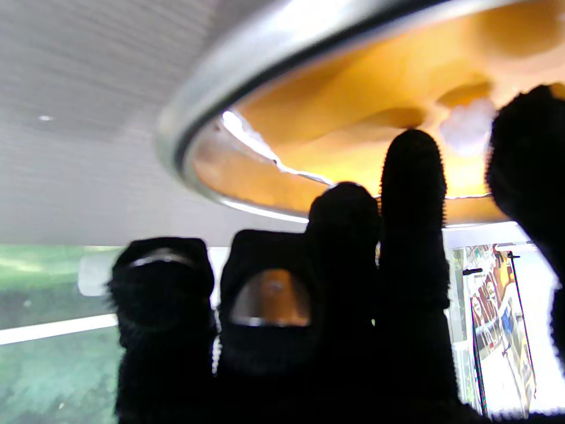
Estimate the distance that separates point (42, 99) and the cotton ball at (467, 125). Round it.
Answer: 10 cm
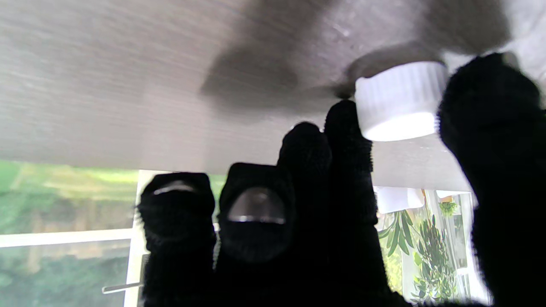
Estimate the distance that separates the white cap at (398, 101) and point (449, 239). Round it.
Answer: 114 cm
